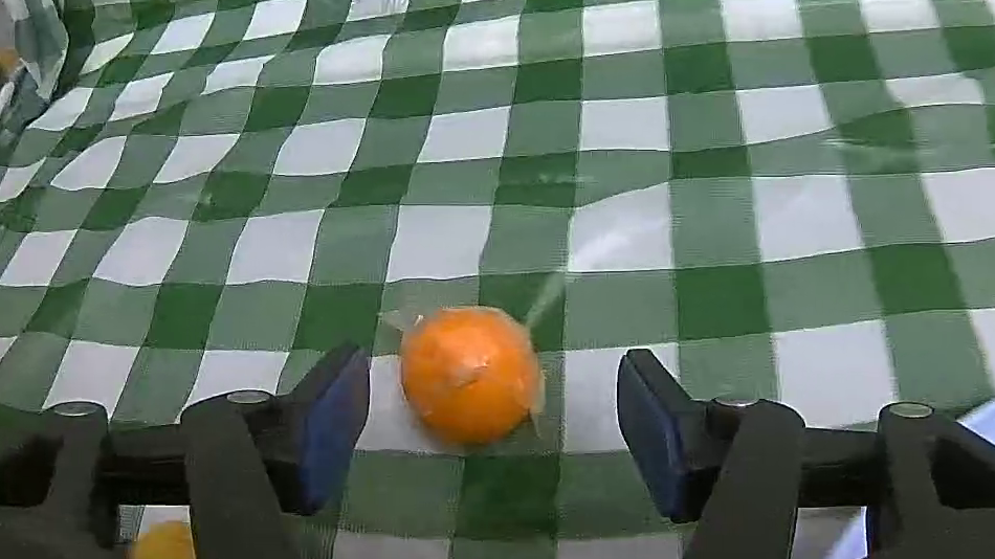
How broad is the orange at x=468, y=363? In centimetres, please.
The span of the orange at x=468, y=363 from edge to edge is 3.6 cm.
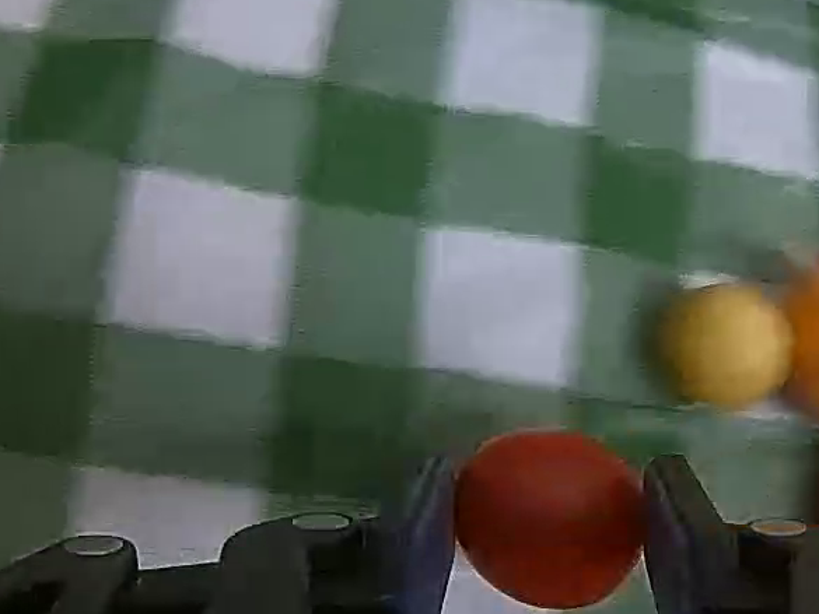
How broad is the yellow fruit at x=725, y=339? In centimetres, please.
The span of the yellow fruit at x=725, y=339 from edge to edge is 2.8 cm.
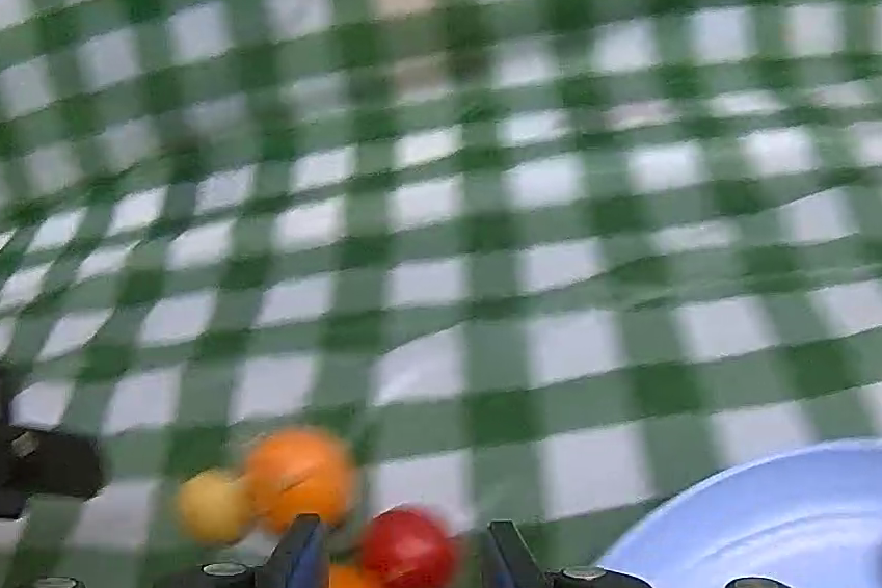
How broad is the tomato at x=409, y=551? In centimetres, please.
The span of the tomato at x=409, y=551 from edge to edge is 3.1 cm.
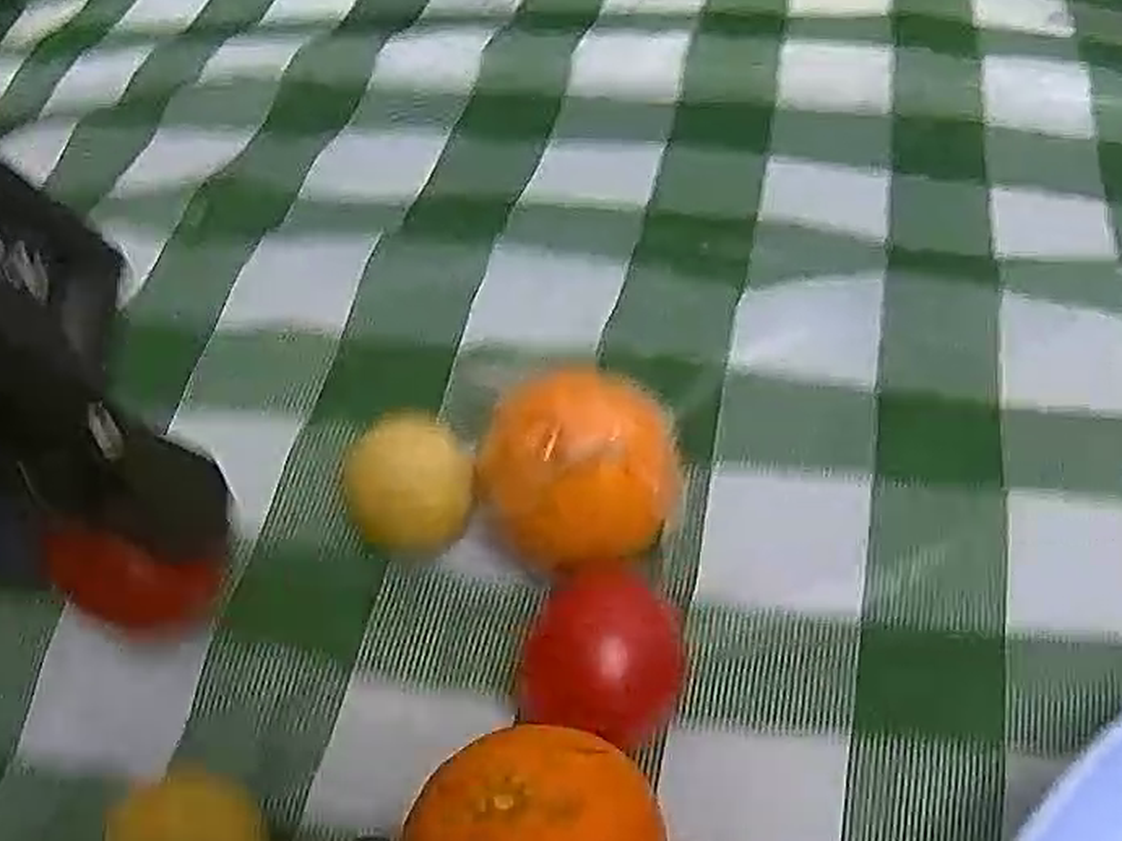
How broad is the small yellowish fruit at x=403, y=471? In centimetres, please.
The span of the small yellowish fruit at x=403, y=471 from edge to edge is 2.6 cm.
